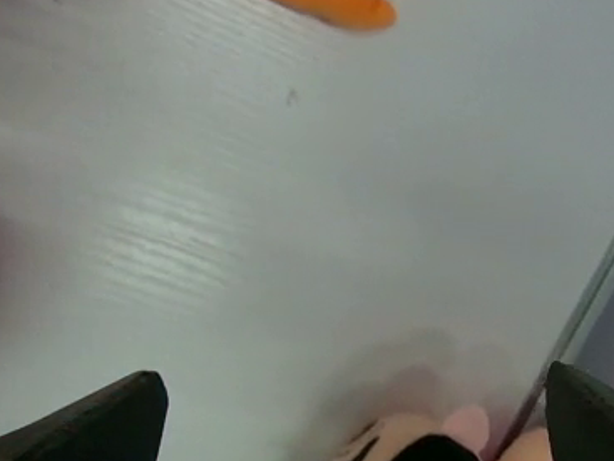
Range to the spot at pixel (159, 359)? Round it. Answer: about 0.31 m
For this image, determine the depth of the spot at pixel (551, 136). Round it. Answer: about 0.33 m
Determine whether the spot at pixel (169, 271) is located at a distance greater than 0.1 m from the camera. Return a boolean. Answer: true
